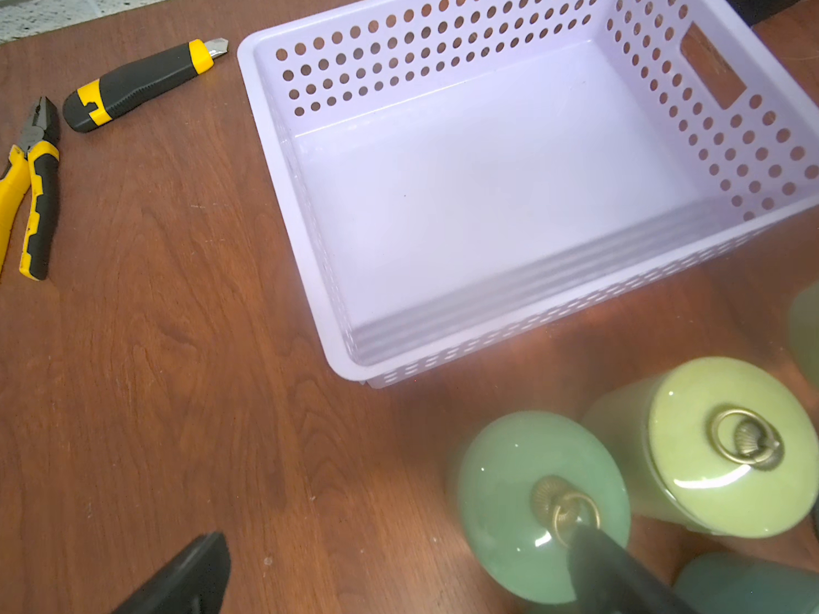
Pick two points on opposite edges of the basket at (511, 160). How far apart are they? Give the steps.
Real span ≈ 34.3 cm
Edge pixels: (284, 220), (781, 67)
Span in pixels = √((781 - 284)² + (220 - 67)²) = 520 px
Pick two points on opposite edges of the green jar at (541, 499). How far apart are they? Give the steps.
Real span ≈ 7.6 cm
Edge pixels: (482, 564), (597, 440)
Span in pixels = √((597 - 482)² + (564 - 440)²) = 169 px
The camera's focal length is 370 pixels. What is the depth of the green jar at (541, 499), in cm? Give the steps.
Distance from the camera = focal length · real span / span in pixels = 370 · 7.6 / 169 = 16.6 cm
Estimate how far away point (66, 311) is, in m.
0.298
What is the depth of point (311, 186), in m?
0.324
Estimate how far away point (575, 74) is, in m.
0.352
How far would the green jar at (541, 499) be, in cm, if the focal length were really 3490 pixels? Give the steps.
Distance from the camera = focal length · real span / span in pixels = 3490 · 7.6 / 169 = 156.9 cm
